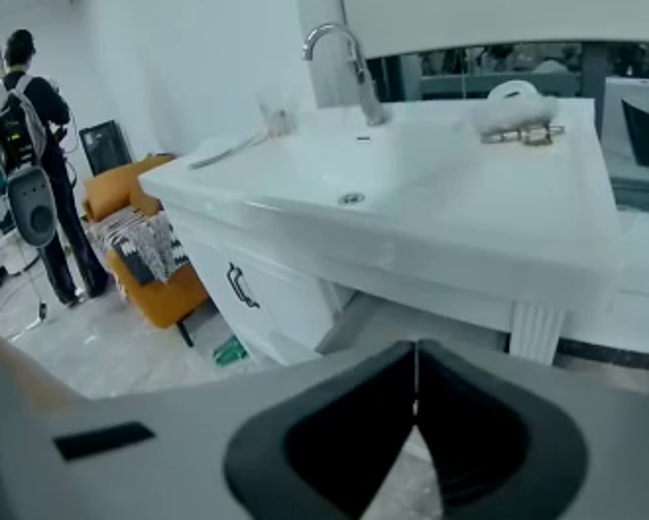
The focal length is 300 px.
(1) From where the camera stands, is the point at (148, 209) or the tap @ (370, 103) closer?
Solution: The tap @ (370, 103).
(2) More than 80 in between the camera and the point at (205, 28)?
Solution: No.
(3) Find the distance between the point at (616, 312) and the camera. Use inches.
Solution: Around 22.9 in.
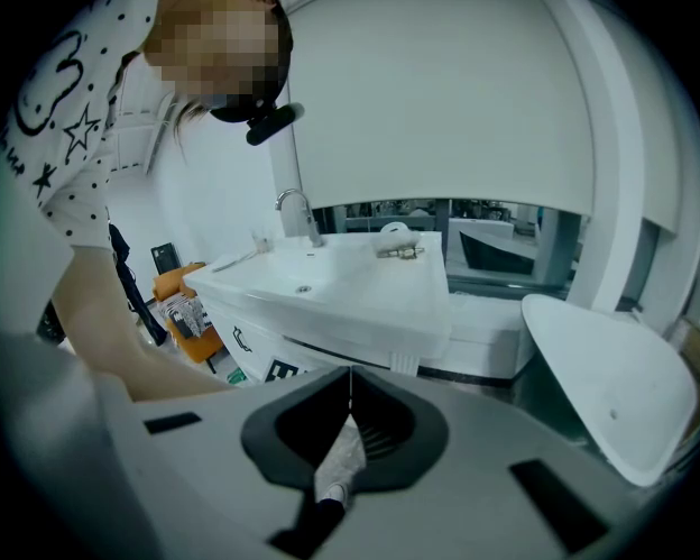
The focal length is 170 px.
(4) From where the camera stands, is the faucet @ (313, 231) or the point at (281, 239) closer?
Solution: The faucet @ (313, 231).
(5) More than 21 in between the camera and the point at (223, 338)?
Solution: Yes.
(6) Find the distance between the point at (434, 174) and the camera. Use inches.
Solution: Around 24.2 in.
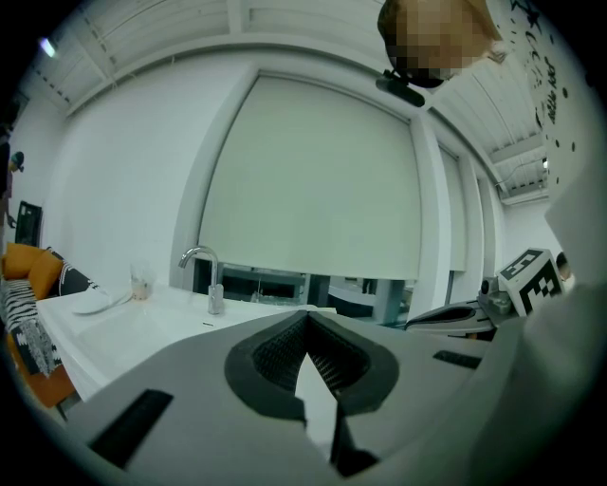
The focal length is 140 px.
(7) From where the camera stands, is the point at (296, 112) or the chrome faucet @ (215, 300) closer?
Solution: The chrome faucet @ (215, 300).
(8) More than 6.1 in between the camera and the point at (380, 331)?
Solution: No.
(9) Find the distance between the point at (174, 203) and the camera. Use inches.
Solution: Around 20.5 in.
